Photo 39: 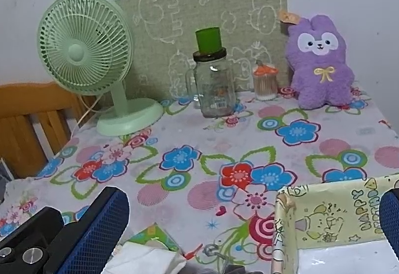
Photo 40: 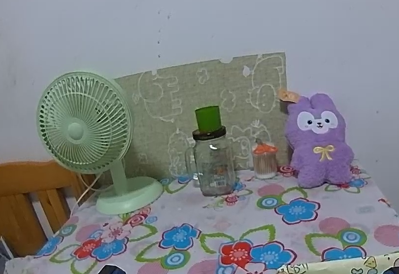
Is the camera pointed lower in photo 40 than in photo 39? no
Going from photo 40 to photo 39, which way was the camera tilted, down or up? down
